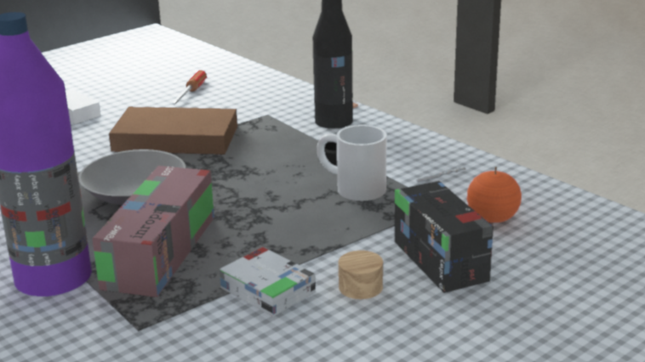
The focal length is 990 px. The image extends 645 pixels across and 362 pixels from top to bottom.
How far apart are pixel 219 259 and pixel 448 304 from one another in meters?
0.278

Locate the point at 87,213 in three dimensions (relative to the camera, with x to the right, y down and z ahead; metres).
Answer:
(-0.305, 0.042, 1.285)

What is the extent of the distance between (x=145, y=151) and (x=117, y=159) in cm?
4.0

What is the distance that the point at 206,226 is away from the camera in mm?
1240

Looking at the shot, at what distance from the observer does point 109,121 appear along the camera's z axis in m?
1.566

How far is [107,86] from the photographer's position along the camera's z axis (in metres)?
1.704

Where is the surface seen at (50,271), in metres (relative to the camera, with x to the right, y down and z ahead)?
(-0.301, 0.100, 1.098)

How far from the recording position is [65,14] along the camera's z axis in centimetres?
187.6

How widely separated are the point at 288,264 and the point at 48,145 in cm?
29.0

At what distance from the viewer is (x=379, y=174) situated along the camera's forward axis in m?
1.295

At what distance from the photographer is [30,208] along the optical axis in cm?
106.1

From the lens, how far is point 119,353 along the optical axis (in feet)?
3.330

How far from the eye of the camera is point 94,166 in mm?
1347

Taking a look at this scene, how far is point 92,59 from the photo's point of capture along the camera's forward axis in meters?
1.833

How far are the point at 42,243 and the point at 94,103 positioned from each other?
527mm

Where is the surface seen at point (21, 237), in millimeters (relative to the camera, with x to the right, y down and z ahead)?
(-327, 62, 1080)
